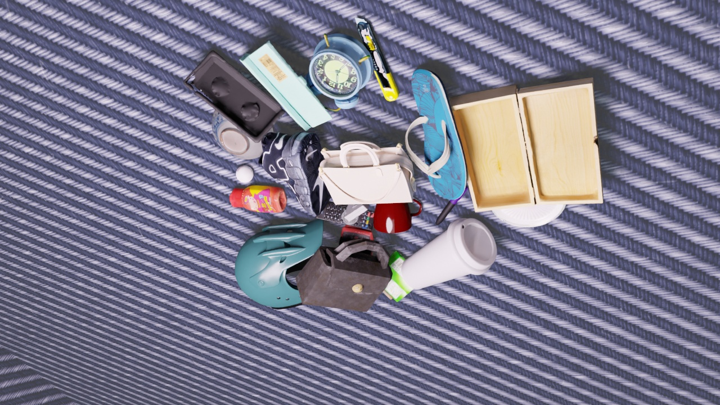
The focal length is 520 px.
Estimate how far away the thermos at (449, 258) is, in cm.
119.9
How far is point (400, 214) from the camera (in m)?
1.115
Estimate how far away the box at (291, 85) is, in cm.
100.5
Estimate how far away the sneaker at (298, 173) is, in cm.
113.8
